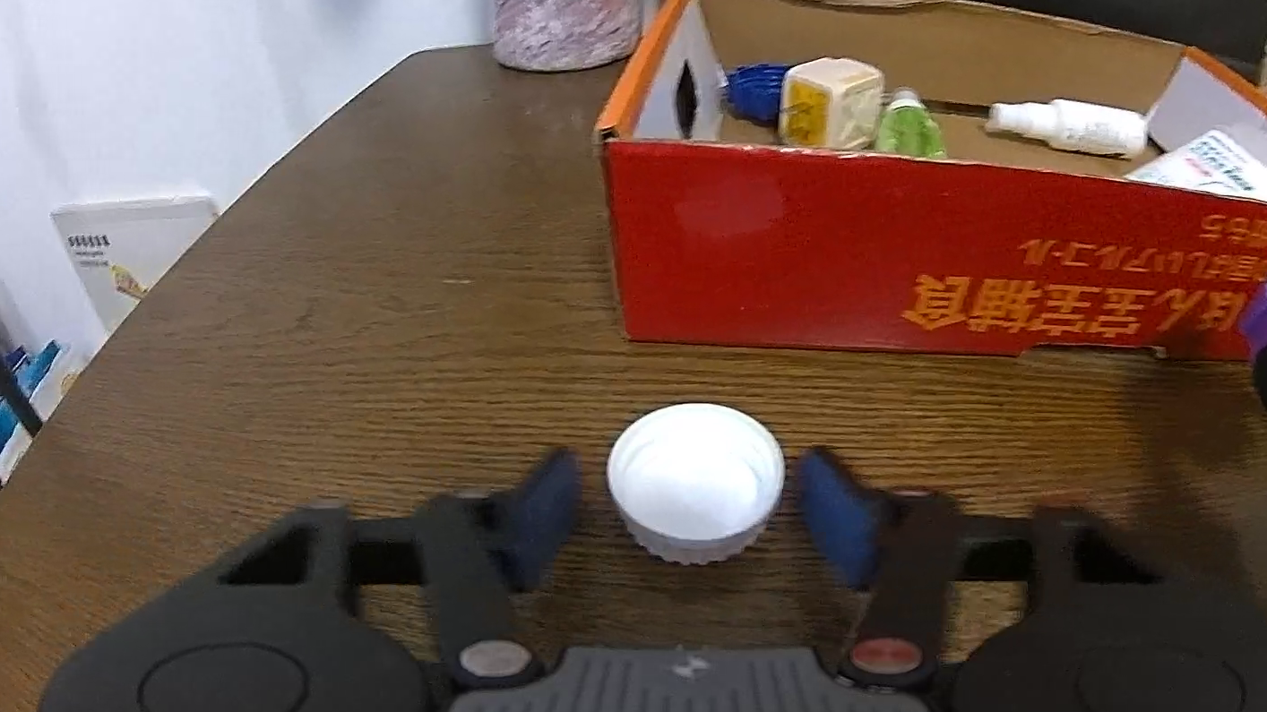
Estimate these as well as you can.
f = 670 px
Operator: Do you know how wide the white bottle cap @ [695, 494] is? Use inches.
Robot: 1.6
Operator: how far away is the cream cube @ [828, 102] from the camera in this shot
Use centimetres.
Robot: 29.2
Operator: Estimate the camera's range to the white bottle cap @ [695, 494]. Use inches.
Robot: 5.7
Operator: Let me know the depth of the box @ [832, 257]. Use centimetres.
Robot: 18.3
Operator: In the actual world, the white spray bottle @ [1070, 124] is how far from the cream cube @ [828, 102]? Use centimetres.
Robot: 15.0
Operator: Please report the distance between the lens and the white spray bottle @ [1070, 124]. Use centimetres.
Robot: 31.9
